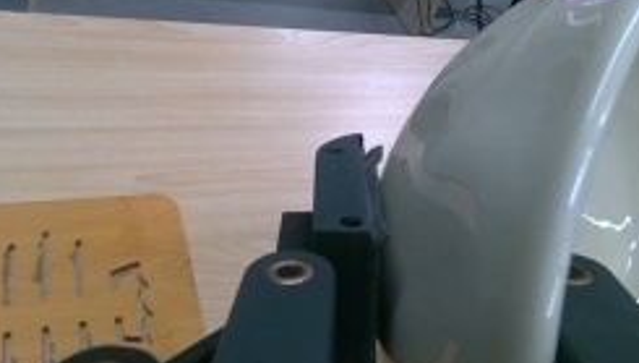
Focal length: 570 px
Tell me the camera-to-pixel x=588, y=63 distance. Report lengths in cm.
6.2 cm

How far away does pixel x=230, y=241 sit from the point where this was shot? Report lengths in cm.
32.3 cm

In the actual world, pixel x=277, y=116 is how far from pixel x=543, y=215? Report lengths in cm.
36.2 cm

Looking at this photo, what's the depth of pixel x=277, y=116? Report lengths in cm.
41.5 cm

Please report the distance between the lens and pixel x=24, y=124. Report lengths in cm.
34.7 cm

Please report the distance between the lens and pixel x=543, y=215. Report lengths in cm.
6.1 cm

